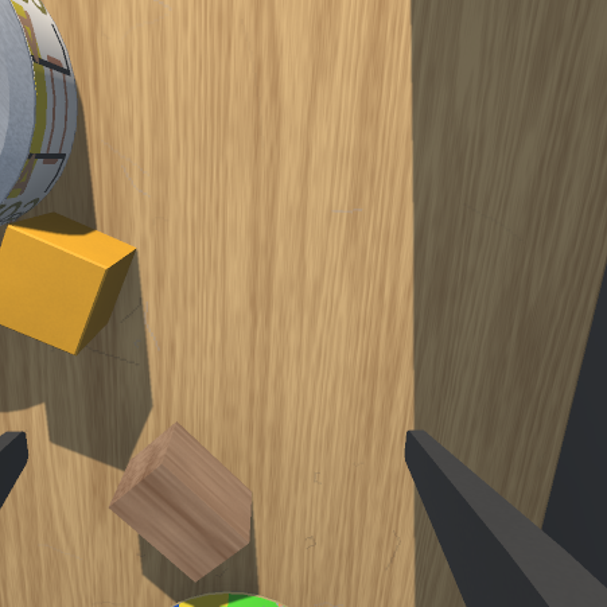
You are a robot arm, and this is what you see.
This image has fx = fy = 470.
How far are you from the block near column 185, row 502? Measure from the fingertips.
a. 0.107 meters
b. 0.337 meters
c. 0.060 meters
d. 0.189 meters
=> c. 0.060 meters
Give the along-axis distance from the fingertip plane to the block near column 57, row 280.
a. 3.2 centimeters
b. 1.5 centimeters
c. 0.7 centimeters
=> a. 3.2 centimeters
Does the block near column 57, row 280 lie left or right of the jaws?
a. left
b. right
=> a. left
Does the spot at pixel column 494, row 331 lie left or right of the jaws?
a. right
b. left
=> a. right
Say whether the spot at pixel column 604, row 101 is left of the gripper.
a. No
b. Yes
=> a. No
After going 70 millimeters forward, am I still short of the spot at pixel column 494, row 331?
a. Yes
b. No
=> b. No
